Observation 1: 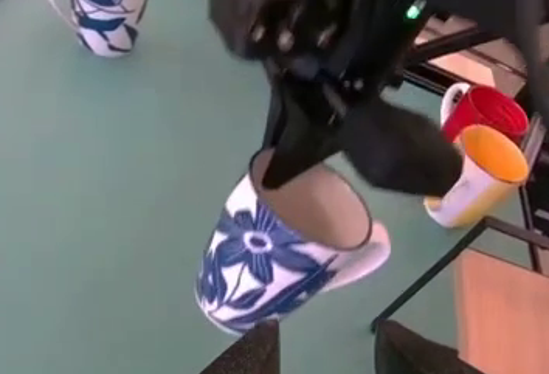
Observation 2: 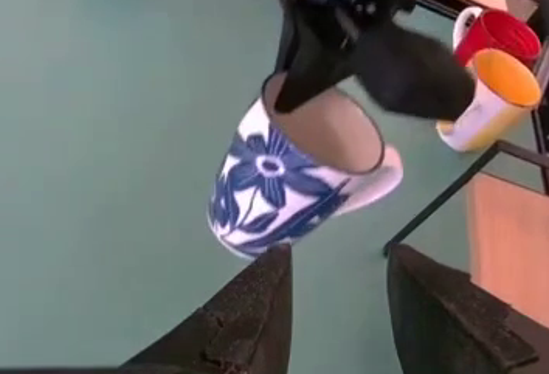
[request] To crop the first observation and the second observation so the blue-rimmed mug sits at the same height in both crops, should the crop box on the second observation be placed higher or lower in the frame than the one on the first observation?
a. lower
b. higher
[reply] b
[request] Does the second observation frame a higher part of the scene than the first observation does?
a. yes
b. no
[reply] b
